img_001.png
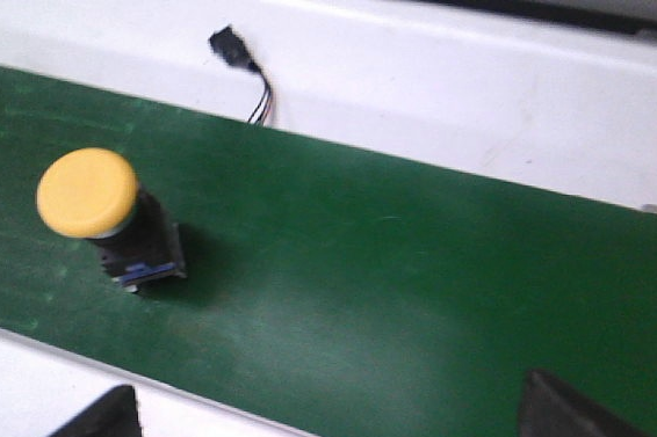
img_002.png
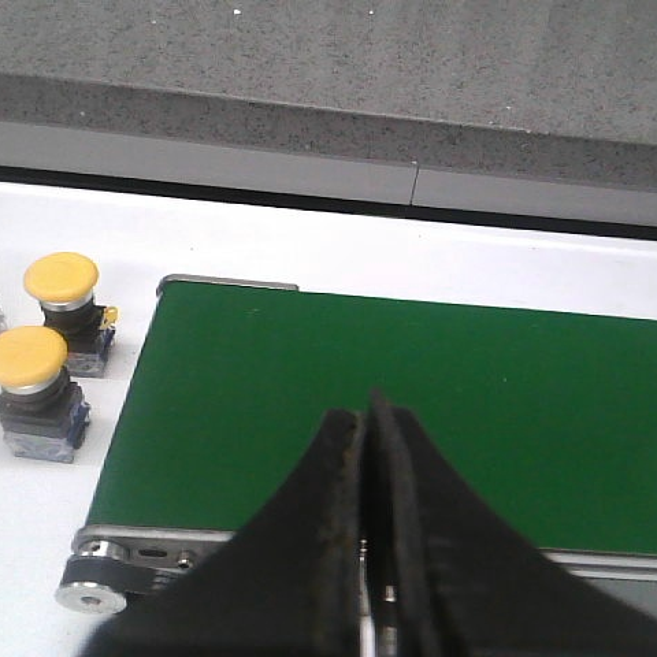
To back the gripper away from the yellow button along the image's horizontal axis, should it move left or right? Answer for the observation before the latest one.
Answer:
right
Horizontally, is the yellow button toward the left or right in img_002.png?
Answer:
left
